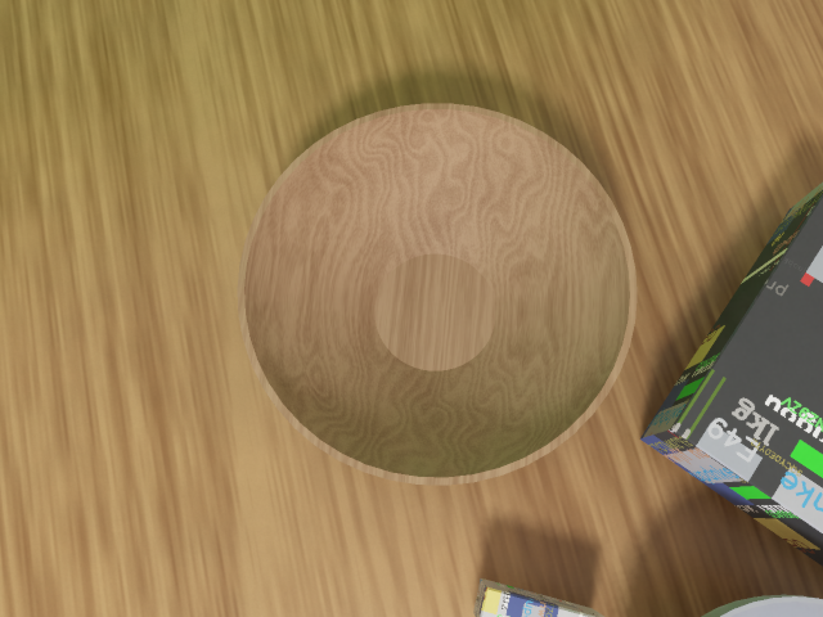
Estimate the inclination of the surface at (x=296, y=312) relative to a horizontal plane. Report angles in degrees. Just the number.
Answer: 43
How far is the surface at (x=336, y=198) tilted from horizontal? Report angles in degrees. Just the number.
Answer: 45
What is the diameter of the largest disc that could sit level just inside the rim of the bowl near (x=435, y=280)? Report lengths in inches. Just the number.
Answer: 6.6
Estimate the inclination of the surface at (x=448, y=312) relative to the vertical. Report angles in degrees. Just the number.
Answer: 90
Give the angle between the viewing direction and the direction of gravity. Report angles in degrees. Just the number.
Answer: 15
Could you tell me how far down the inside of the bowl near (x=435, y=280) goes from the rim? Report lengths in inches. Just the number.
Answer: 2.0
